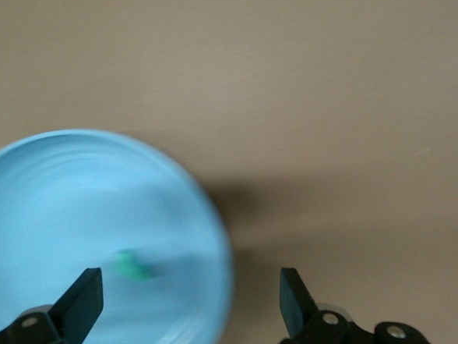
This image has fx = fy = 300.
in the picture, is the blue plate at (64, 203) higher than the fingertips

Yes

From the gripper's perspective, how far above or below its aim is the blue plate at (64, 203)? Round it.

Up by 1 inch

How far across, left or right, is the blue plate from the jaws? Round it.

Left by 4 inches

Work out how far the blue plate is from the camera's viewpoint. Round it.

9 inches

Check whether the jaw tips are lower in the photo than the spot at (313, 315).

No

